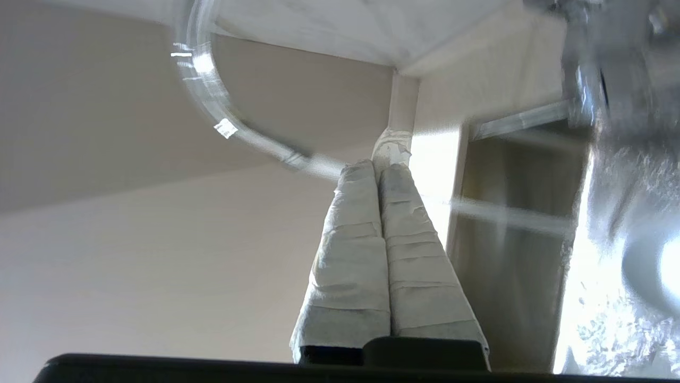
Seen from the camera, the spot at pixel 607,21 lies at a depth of 0.213 m.
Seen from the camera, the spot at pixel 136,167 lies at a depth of 0.550 m.
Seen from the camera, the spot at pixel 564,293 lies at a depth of 0.531 m.
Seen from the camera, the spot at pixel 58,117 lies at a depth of 0.515 m.
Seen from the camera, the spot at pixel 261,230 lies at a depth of 0.616 m.
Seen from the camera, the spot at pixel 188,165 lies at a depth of 0.567 m.
